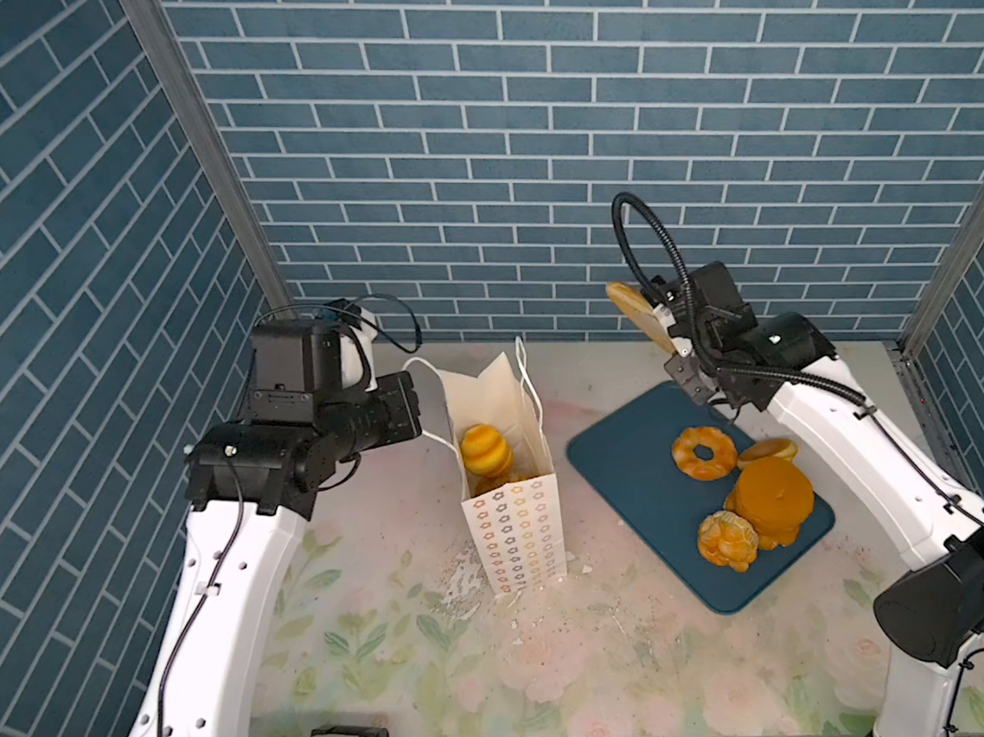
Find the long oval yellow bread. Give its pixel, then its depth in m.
(487, 457), 0.897 m
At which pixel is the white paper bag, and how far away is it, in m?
(510, 486), 0.724 m
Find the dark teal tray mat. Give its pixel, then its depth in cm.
(629, 453), 106.9 cm
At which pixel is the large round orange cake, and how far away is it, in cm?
(776, 495), 92.3 cm
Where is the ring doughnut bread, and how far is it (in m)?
(725, 454), 1.047 m
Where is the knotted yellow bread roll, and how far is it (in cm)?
(727, 538), 89.3 cm
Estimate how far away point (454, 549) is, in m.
0.967
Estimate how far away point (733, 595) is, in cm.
91.1
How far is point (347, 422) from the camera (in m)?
0.561
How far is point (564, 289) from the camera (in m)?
1.180
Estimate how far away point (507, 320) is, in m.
1.246
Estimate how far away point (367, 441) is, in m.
0.596
